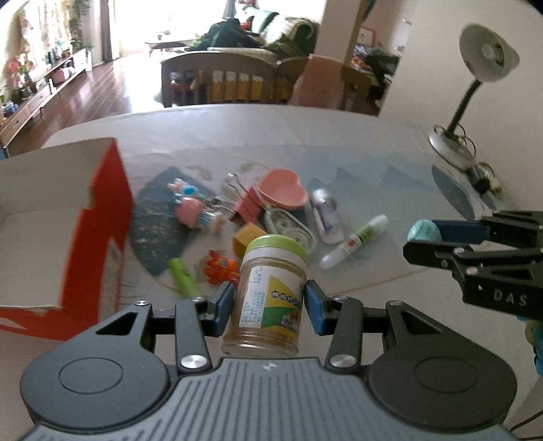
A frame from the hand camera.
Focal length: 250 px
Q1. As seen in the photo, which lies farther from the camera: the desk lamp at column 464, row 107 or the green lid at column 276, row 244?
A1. The desk lamp

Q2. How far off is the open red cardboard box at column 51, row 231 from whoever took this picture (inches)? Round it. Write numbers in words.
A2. Ten inches

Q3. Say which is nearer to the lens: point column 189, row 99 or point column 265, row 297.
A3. Point column 265, row 297

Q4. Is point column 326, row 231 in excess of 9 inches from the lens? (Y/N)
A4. Y

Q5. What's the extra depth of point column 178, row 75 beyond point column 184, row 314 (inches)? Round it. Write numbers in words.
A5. Seventy-six inches

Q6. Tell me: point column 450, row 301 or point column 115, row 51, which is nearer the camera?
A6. Point column 450, row 301

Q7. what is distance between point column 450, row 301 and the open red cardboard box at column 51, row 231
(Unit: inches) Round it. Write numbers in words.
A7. Twenty-three inches

